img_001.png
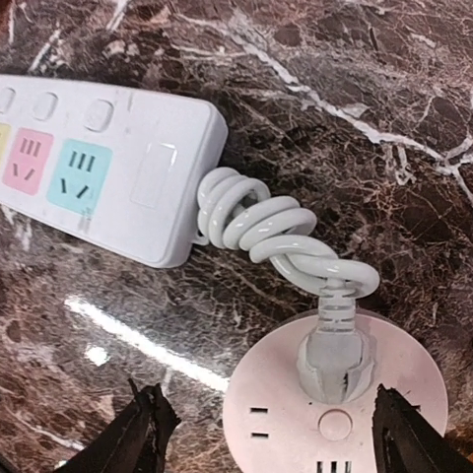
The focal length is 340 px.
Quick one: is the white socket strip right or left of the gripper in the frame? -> left
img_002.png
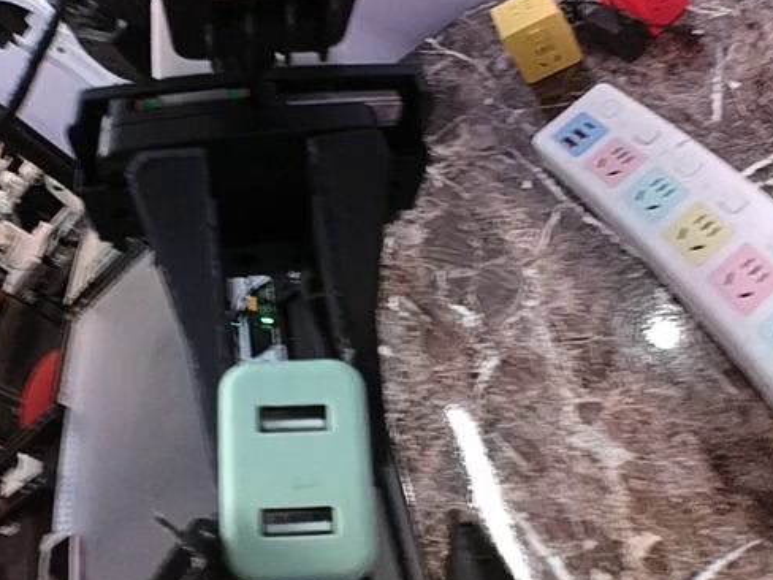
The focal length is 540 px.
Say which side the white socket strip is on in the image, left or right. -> right
